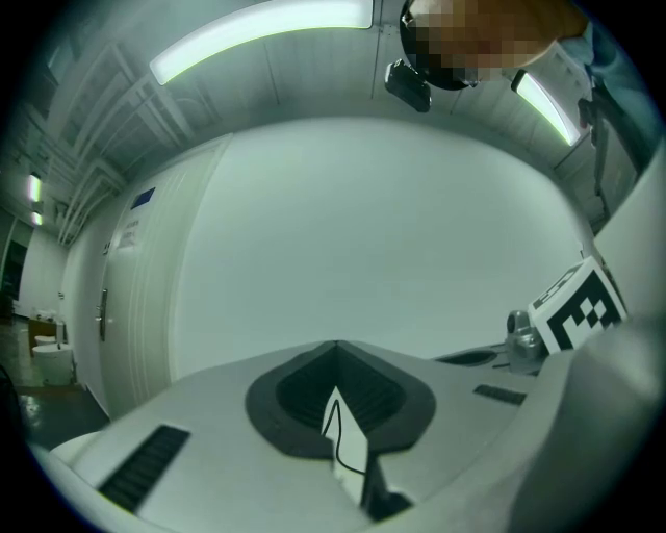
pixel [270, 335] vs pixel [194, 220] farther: pixel [194, 220]
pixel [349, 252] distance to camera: 17.9 inches
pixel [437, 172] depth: 22.1 inches
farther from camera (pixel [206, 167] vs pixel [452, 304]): pixel [206, 167]
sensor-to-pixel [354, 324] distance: 15.8 inches
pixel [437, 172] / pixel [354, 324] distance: 28.2 inches
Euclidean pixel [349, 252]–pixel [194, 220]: 24.4 inches
